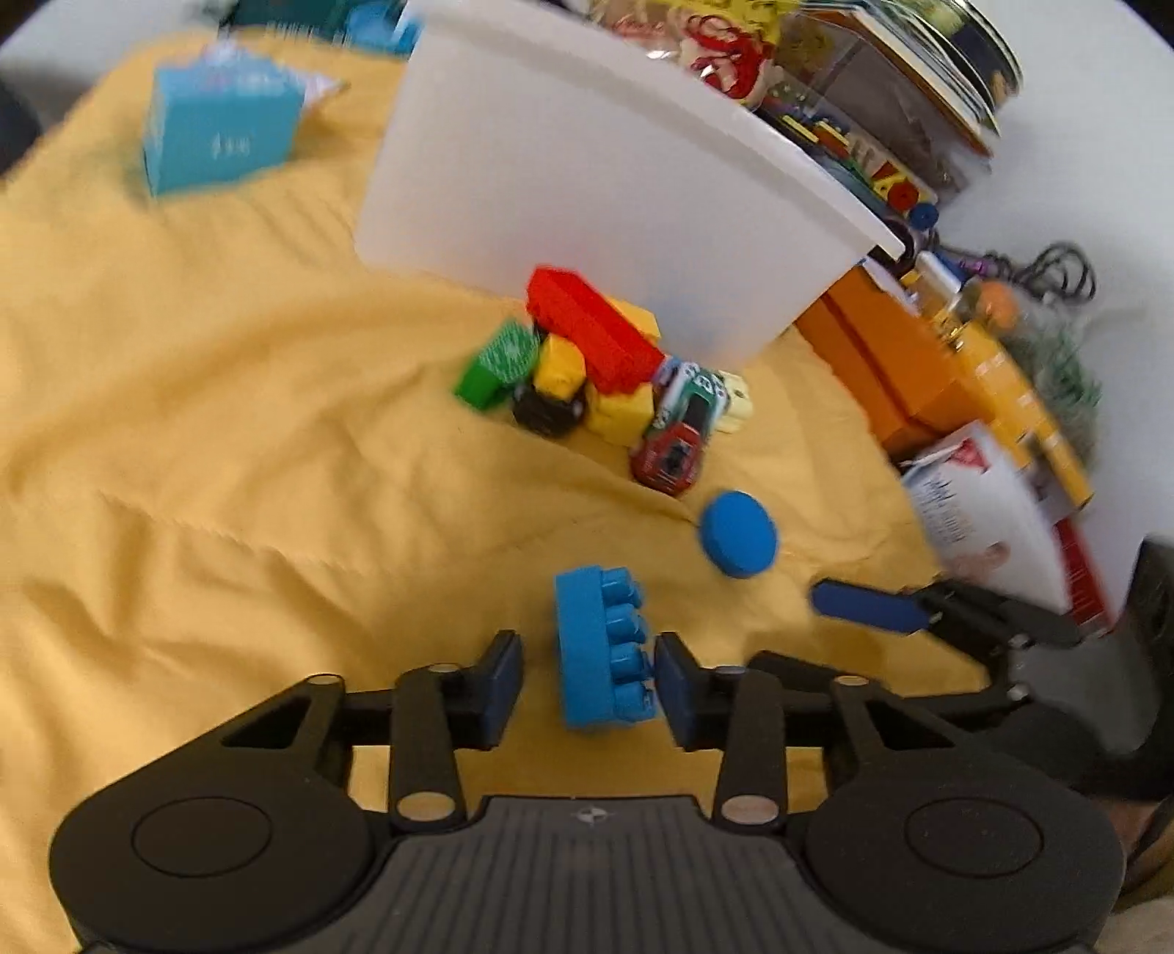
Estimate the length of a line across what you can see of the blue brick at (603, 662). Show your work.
Actual span ≈ 4.8 cm
Endpoints: (592, 565), (611, 726)
Span in pixels = √((611 - 592)² + (726 - 565)²) = 162 px
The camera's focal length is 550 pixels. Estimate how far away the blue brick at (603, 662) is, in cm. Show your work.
Distance = focal length × actual span / span in pixels = 550 × 4.8 / 162 = 16.3 cm
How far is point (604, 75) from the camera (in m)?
0.16
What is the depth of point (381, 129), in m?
0.29
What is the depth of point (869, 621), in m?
0.23
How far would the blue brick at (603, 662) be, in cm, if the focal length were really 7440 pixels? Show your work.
Distance = focal length × actual span / span in pixels = 7440 × 4.8 / 162 = 220.4 cm
